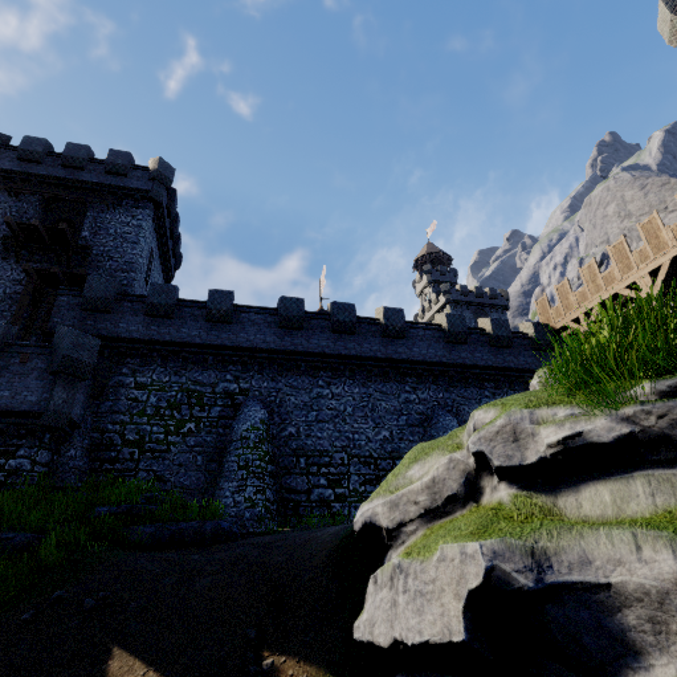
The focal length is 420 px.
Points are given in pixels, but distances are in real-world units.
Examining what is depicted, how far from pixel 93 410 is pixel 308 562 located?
1403 centimetres

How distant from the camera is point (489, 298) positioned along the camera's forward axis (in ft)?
221

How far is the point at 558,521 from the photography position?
14.4 feet

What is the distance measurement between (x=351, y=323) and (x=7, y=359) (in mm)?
15915

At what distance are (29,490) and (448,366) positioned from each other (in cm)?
2035

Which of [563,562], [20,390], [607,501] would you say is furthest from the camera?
[20,390]

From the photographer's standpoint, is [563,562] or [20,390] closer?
[563,562]

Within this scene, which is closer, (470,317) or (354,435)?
(354,435)

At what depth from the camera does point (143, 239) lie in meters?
25.9

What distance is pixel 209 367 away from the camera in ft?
71.0

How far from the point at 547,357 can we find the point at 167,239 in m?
27.7

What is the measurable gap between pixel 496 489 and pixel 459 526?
0.78 meters

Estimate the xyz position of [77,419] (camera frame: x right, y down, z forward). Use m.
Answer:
(-11.16, 3.42, 17.74)

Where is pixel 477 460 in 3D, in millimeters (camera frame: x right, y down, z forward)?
(1801, 1579, 5701)

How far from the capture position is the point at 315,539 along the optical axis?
38.4 feet

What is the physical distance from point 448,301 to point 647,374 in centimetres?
6216

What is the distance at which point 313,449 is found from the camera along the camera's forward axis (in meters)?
21.3

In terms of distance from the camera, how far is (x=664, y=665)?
3.45 metres

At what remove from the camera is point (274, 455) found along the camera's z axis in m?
20.7

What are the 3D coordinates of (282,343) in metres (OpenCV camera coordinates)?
(-3.04, 0.25, 22.77)

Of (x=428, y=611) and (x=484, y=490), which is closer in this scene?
(x=428, y=611)

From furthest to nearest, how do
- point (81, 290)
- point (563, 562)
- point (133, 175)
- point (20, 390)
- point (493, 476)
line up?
point (133, 175) > point (81, 290) > point (20, 390) > point (493, 476) > point (563, 562)

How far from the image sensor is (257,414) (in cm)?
2039
